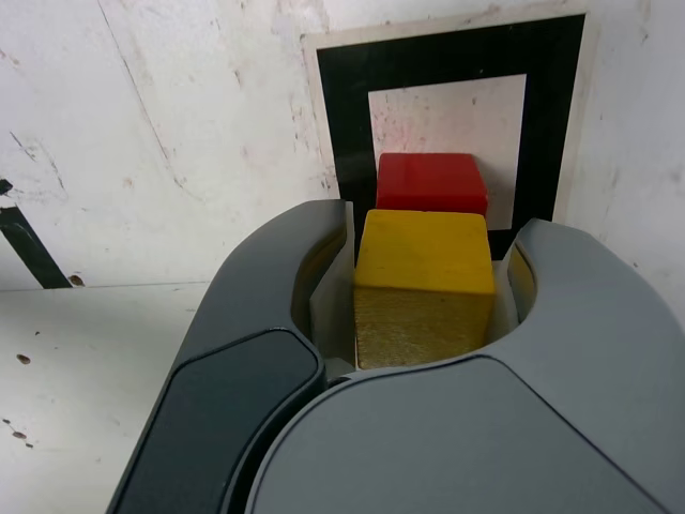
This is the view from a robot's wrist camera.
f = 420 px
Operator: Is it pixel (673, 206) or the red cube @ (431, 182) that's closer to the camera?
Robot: The red cube @ (431, 182) is the nearer one.
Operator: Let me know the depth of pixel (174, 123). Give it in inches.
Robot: 7.2 in, roughly.
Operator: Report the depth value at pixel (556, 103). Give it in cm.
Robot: It's about 16.4 cm away.
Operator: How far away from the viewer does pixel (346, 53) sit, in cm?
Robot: Estimated at 16.0 cm.
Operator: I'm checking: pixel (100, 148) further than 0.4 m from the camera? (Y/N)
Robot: N
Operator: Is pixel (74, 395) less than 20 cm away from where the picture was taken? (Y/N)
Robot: N
